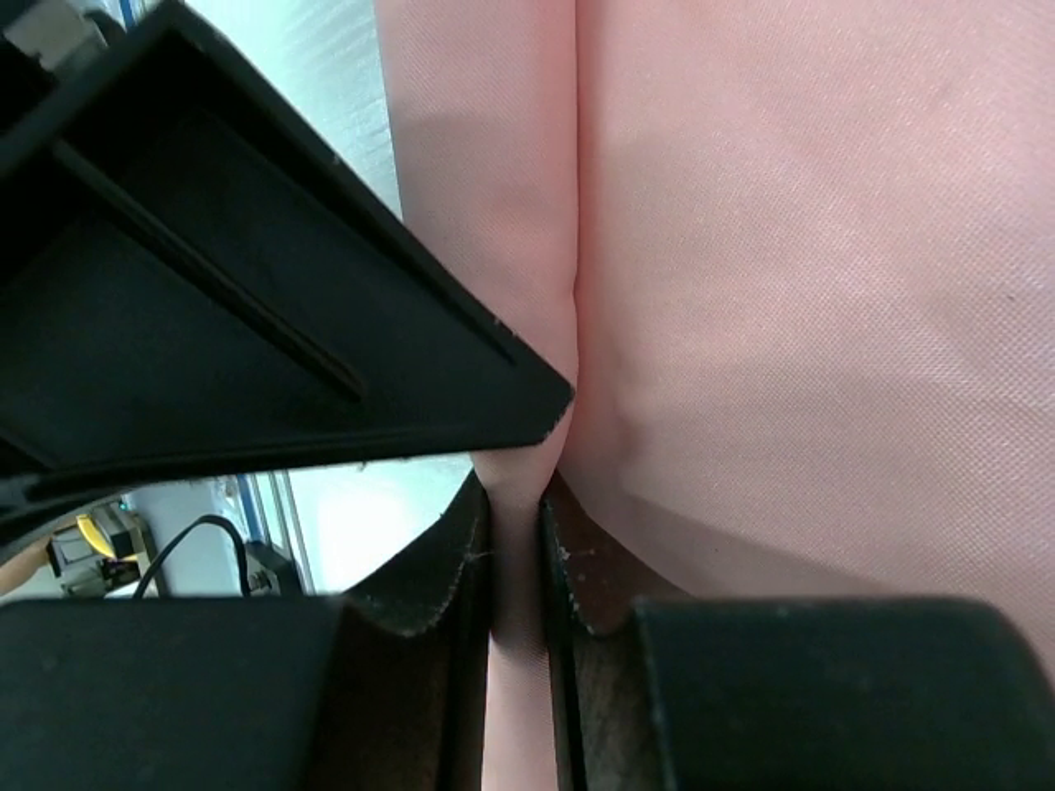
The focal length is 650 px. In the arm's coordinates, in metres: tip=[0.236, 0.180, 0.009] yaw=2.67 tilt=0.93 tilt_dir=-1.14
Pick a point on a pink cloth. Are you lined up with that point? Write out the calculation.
Pink cloth: pixel (764, 218)
Spot straight below the gripper: (538, 477)
Offset right in the picture ~ 0.050 m
Offset up in the picture ~ 0.063 m
Picture right, in the arm's axes = (cos(yaw), sin(yaw)) = (cos(2.67), sin(2.67)) = (-0.891, 0.454)
Picture up, in the arm's axes = (-sin(yaw), cos(yaw)) = (-0.454, -0.891)
Move = offset right * picture right + offset up * picture up = 0.050 * (-0.891, 0.454) + 0.063 * (-0.454, -0.891) = (-0.073, -0.033) m
Goal = tip + move = (0.236, 0.180) + (-0.073, -0.033) = (0.163, 0.147) m
Length of the move = sqrt((-0.073)**2 + (-0.033)**2) = 0.080 m
Lined up (within 0.02 m)? 0.080 >= 0.02, so no
